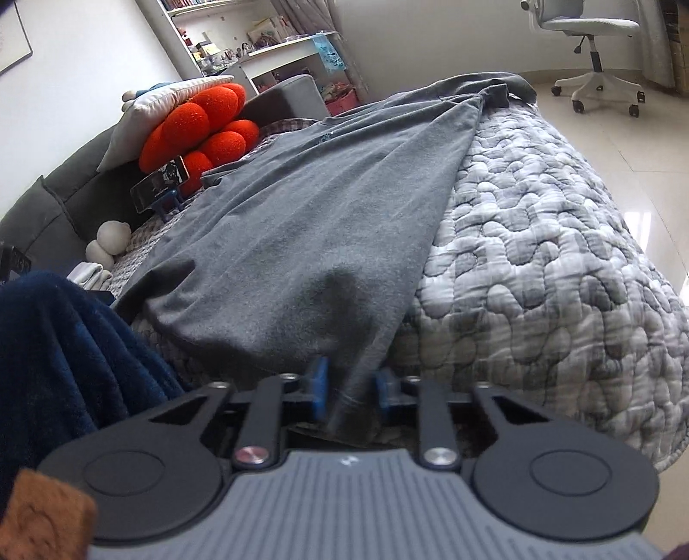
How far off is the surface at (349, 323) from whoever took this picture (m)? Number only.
0.159
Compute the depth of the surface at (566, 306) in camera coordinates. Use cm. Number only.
11.9
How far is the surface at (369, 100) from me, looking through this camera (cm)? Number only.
202.5
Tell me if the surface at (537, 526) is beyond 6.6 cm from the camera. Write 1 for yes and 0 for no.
0
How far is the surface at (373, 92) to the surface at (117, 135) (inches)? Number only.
75.1
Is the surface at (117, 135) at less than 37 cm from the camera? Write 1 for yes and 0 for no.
0
